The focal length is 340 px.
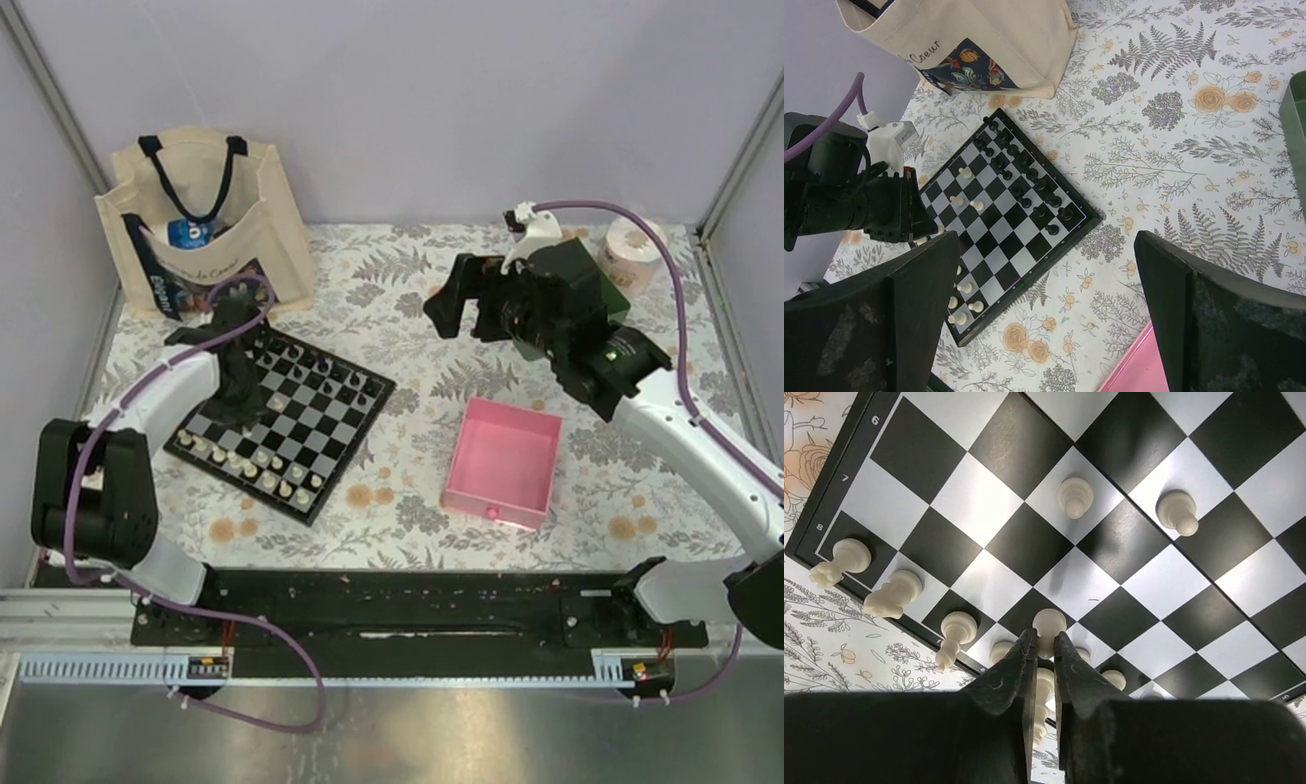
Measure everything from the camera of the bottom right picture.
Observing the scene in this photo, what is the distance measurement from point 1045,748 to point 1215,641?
0.166m

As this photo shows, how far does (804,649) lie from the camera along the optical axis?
23.6 centimetres

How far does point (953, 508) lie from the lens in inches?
6.17

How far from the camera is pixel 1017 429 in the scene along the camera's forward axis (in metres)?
0.137

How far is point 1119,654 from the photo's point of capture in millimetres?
193

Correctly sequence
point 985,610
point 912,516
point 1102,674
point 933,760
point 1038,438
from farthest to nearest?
point 985,610 → point 912,516 → point 1038,438 → point 1102,674 → point 933,760

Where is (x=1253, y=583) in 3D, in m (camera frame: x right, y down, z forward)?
(0.102, -0.002, 0.163)

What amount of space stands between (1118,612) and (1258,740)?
14.8cm

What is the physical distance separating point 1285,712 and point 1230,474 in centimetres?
13.2

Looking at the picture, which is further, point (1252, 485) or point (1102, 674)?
point (1252, 485)

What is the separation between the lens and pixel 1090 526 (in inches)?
6.10

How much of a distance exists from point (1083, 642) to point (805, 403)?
0.584ft

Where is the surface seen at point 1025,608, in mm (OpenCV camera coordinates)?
(-11, 11, 182)

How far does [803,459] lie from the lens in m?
0.168

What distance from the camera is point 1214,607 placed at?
0.562 feet

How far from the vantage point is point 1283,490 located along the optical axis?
0.140 metres

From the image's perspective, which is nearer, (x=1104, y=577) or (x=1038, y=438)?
(x=1038, y=438)

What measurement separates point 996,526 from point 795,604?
153 millimetres

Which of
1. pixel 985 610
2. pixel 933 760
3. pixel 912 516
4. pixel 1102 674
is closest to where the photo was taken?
pixel 933 760

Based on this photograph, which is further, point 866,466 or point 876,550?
point 876,550

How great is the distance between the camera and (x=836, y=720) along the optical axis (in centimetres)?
3.3

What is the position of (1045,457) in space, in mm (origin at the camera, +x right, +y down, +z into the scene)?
(0, -55, 142)

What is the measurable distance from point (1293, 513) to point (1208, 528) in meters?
0.036
